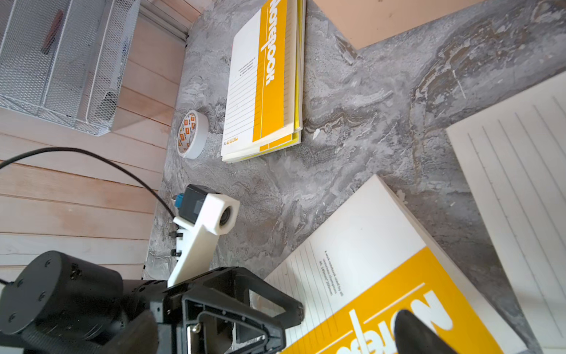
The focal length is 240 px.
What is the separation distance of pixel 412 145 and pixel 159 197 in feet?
1.93

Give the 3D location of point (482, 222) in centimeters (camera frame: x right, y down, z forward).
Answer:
(14.0, 3.0, 17.2)

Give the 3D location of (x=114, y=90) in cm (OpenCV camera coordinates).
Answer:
(-38.9, -18.5, 56.4)

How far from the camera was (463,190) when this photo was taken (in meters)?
0.18

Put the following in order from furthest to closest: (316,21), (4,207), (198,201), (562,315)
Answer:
(4,207), (316,21), (198,201), (562,315)

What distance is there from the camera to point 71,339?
19.2 centimetres

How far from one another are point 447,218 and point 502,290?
0.05 metres

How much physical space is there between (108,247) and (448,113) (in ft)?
2.37

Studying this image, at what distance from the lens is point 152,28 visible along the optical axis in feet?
2.22

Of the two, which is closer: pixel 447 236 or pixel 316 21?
pixel 447 236

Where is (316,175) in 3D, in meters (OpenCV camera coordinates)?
(0.038, -0.001, 0.282)

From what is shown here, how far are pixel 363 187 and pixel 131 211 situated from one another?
62.4cm

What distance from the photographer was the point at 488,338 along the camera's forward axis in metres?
0.14

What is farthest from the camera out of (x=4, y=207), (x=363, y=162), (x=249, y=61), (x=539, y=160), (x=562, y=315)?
(x=4, y=207)

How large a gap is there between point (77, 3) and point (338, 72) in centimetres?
59.1

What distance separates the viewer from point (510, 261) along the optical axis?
15.8 centimetres

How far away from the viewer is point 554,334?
0.14 m

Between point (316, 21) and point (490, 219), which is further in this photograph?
point (316, 21)

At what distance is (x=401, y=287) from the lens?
0.18 m

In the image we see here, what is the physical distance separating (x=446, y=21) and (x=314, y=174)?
0.572ft

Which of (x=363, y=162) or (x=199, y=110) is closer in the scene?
(x=363, y=162)

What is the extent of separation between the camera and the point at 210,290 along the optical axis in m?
0.19

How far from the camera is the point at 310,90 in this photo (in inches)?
12.55
